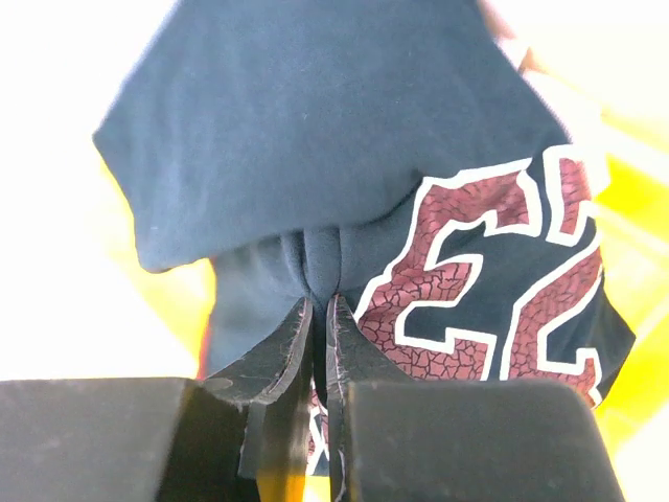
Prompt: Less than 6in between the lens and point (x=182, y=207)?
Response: nope

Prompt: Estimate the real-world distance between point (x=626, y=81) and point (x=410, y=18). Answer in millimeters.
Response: 101mm

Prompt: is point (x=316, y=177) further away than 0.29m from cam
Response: nope

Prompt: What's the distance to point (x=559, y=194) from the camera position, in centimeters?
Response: 17.3cm

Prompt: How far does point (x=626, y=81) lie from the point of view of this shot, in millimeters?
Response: 181mm

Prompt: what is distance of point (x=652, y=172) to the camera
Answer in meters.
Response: 0.199m

